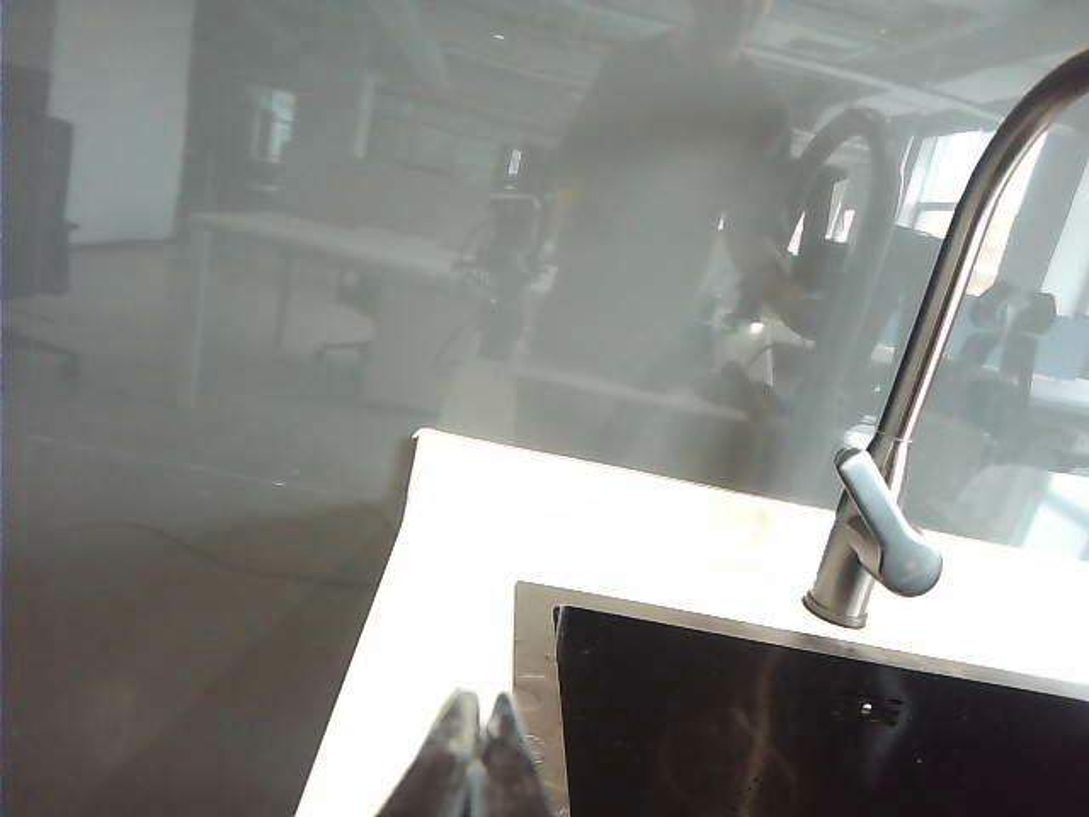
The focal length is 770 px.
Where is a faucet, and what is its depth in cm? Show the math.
Location: (875, 545)
Endpoints: (853, 627), (1011, 113)
Size in pixels = √((1011 - 853)² + (627 - 113)²) = 538 px
Physical size ≈ 36.0 cm
Distance = focal length · physical size / size in pixels = 770 · 36.0 / 538 = 51.5 cm
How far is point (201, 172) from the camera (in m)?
0.553
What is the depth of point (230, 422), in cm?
59.8
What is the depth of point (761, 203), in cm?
59.1
